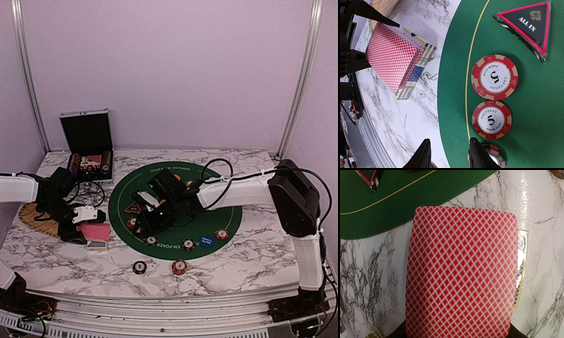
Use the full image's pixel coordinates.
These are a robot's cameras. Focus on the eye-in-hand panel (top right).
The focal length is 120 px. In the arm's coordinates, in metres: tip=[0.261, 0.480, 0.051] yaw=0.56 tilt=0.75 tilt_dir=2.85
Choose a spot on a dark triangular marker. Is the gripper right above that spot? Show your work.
Dark triangular marker: pixel (527, 24)
Where the gripper would land: (466, 132)
Error right in the picture ≈ 0.070 m
Error up in the picture ≈ 0.104 m
Picture right, in the arm's axes = (cos(yaw), sin(yaw)) = (cos(0.56), sin(0.56)) = (0.847, 0.531)
Picture up, in the arm's axes = (-sin(yaw), cos(yaw)) = (-0.531, 0.847)
Move = error right × picture right + error up × picture up = 0.070 × (0.847, 0.531) + 0.104 × (-0.531, 0.847) = (0.004, 0.125) m
Goal = tip + move = (0.261, 0.480) + (0.004, 0.125) = (0.265, 0.605) m
Distance to move = √(0.004² + 0.125²) = 0.125 m
Lined up (within 0.02 m)? 0.125 ≥ 0.02, so no
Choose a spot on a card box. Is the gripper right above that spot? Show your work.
Card box: pixel (418, 70)
Where the gripper would land: (466, 132)
Error right in the picture ≈ -0.063 m
Error up in the picture ≈ 0.074 m
Picture right, in the arm's axes = (cos(yaw), sin(yaw)) = (cos(0.56), sin(0.56)) = (0.847, 0.531)
Picture up, in the arm's axes = (-sin(yaw), cos(yaw)) = (-0.531, 0.847)
Move = error right × picture right + error up × picture up = -0.063 × (0.847, 0.531) + 0.074 × (-0.531, 0.847) = (-0.093, 0.029) m
Goal = tip + move = (0.261, 0.480) + (-0.093, 0.029) = (0.168, 0.509) m
Distance to move = √((-0.093)² + 0.029²) = 0.097 m
Lined up (within 0.02 m)? 0.097 ≥ 0.02, so no
